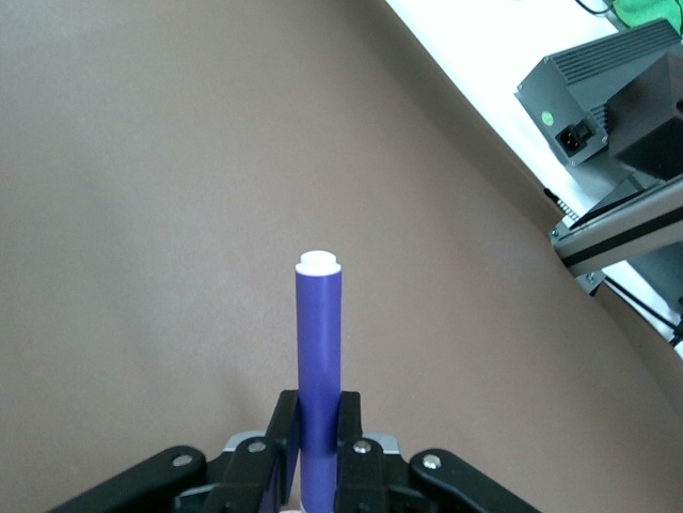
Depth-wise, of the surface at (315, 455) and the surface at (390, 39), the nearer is the surface at (315, 455).
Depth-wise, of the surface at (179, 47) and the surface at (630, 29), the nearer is the surface at (179, 47).
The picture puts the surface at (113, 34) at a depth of 371 millimetres.
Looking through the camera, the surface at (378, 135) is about 408 millimetres away.
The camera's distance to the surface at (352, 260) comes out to 357 millimetres.
